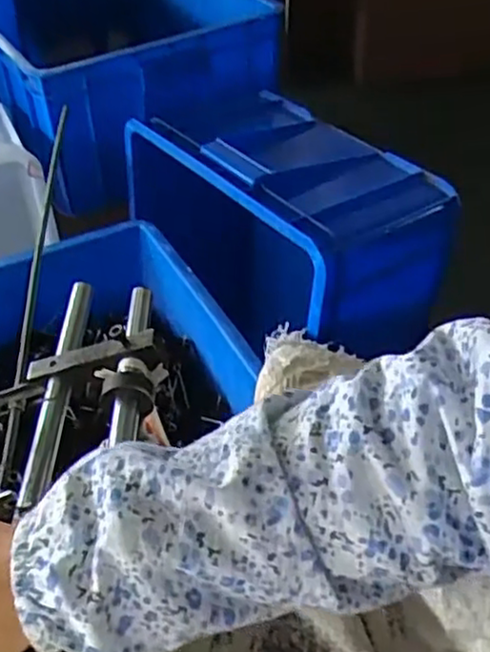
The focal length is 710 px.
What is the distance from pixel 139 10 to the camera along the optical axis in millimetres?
1206

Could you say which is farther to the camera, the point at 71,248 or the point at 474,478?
the point at 71,248

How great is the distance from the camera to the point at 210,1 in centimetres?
110.2

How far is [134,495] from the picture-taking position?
0.961 feet

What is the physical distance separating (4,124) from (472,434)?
0.89 meters

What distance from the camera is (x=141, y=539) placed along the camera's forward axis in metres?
0.29

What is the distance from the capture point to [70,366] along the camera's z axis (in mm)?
461

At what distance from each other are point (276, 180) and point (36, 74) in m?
0.35

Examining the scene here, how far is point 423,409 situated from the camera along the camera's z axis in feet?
0.94

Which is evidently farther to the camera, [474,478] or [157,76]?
[157,76]

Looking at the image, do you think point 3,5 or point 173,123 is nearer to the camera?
point 173,123

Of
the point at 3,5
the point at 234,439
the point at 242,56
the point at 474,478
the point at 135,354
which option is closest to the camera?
the point at 474,478

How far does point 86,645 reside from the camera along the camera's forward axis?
0.954 ft

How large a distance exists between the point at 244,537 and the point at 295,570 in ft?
0.08

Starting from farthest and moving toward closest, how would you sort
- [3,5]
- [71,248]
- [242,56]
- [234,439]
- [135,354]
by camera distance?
[3,5]
[242,56]
[71,248]
[135,354]
[234,439]

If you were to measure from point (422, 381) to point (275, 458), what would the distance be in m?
0.07

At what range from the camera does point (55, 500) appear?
308 millimetres

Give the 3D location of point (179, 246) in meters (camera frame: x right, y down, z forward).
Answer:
(-0.098, -0.119, 1.052)

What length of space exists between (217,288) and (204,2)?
46.6 cm

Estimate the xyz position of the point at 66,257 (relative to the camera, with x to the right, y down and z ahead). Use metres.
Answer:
(-0.224, -0.085, 0.875)

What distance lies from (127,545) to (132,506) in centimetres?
1.5

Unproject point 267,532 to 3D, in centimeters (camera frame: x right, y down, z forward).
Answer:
(0.9, 8.3, 28.9)

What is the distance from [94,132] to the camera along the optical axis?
0.96m
